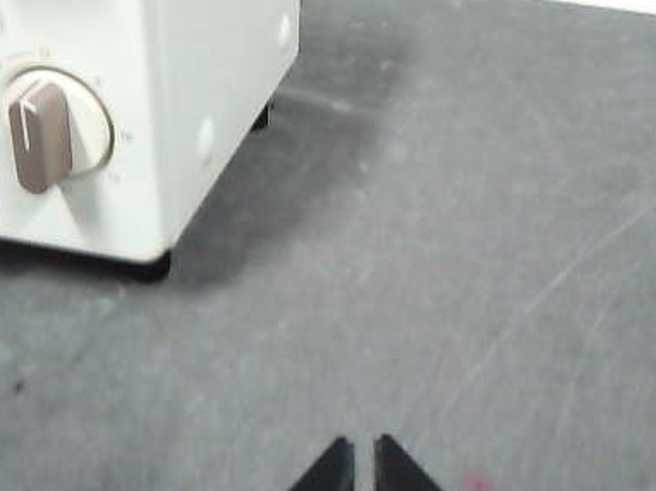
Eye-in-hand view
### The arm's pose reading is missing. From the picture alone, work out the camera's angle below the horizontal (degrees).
35 degrees

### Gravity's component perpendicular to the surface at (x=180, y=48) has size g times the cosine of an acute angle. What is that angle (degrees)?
90 degrees

